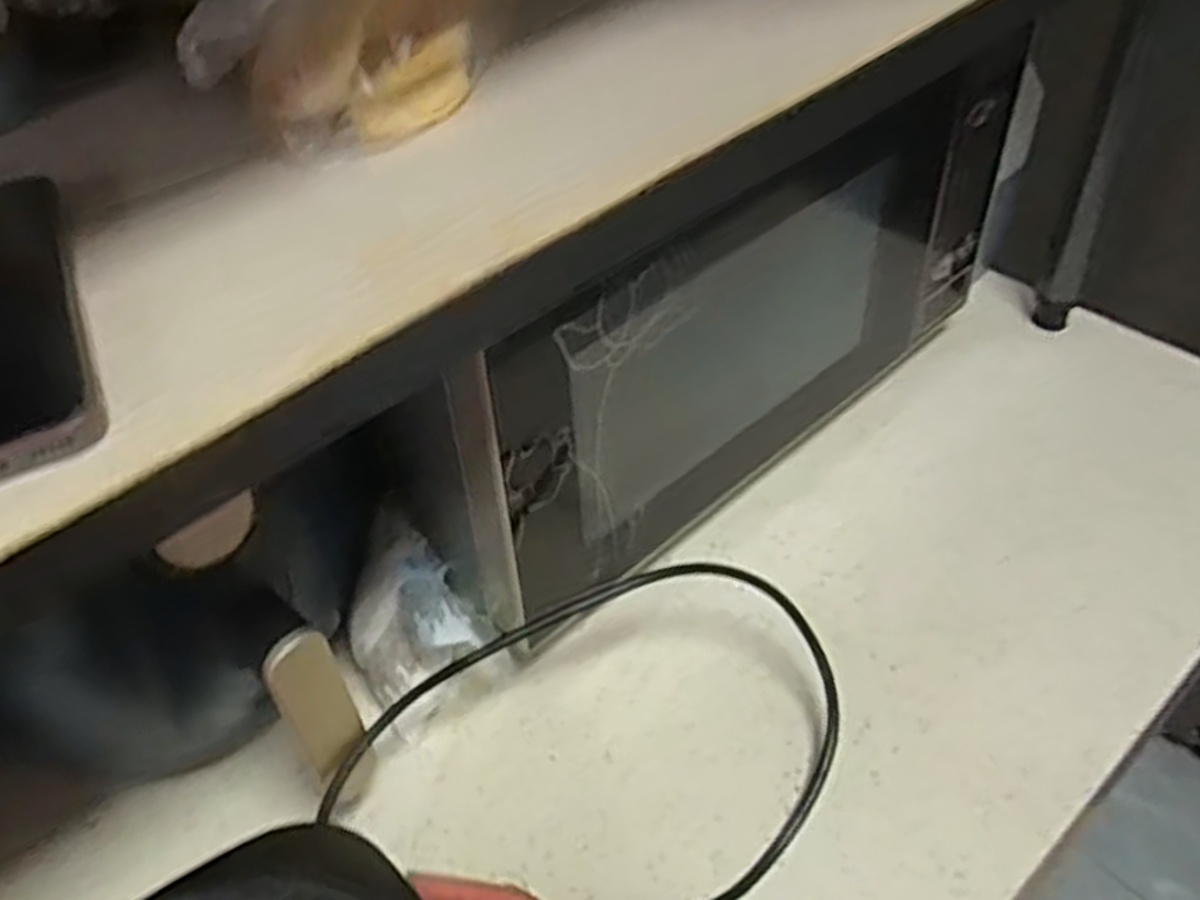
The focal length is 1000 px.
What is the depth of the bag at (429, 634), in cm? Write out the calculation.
Edges: (377, 519), (488, 692)
Physical size ≈ 12.2 cm
Apparent size = √((488 - 377)² + (692 - 519)²) = 206 px
Depth = focal length × physical size / apparent size = 1000 × 12.2 / 206 = 59.2 cm
